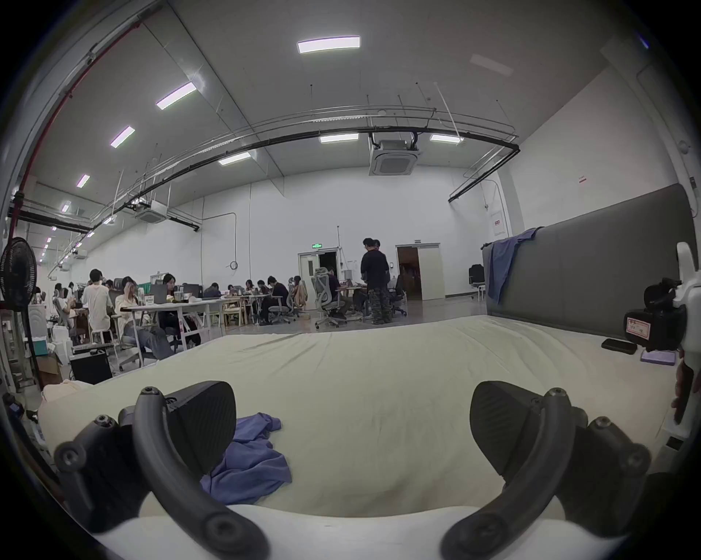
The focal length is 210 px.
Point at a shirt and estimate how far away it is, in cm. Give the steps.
Position in the image: (373, 265)
Endpoints: (370, 250), (378, 287)
Apparent size = sqrt((378 - 370)^2 + (287 - 250)^2) = 38 px
Actual size ≈ 70.8 cm
Depth = focal length * actual size / apparent size = 210 * 70.8 / 38 = 391.3 cm
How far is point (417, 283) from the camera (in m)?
7.497
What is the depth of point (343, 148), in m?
6.059
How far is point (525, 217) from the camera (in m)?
5.682
